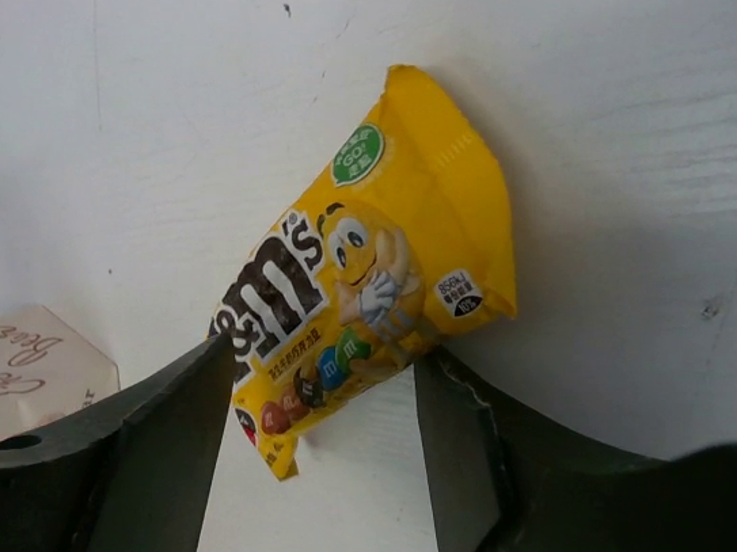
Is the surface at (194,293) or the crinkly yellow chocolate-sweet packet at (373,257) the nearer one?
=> The crinkly yellow chocolate-sweet packet at (373,257)
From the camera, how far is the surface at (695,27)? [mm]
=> Roughly 95 millimetres
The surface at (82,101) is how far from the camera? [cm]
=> Roughly 25.3 centimetres
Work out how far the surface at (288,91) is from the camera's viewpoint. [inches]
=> Roughly 6.4 inches
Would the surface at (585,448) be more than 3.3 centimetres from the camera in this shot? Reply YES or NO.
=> YES
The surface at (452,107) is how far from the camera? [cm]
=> Roughly 11.2 centimetres
